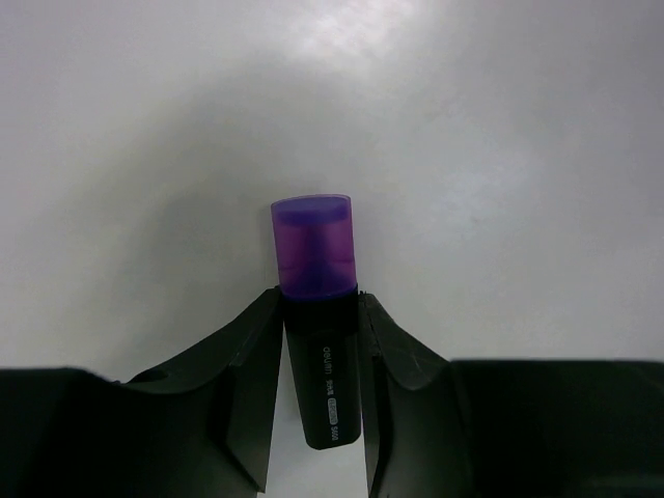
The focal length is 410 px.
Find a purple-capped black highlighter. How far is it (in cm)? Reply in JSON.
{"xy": [317, 254], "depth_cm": 12.8}
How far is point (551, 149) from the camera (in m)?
0.15
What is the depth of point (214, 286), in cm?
15.3
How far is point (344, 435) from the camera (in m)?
0.15
